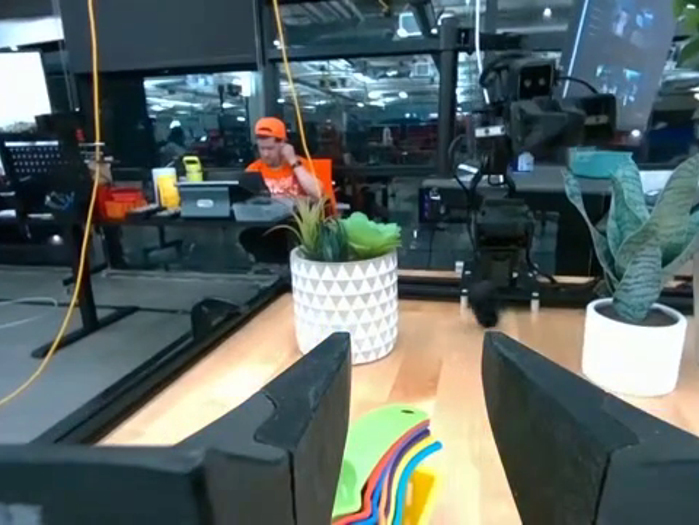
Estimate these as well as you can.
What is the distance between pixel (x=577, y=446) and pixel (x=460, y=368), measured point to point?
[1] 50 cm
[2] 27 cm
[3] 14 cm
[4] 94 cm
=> [1]
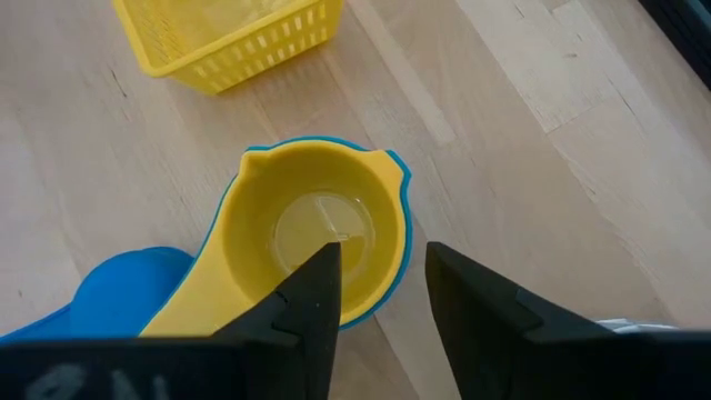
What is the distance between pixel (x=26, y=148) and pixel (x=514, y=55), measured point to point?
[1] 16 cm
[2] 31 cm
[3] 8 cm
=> [2]
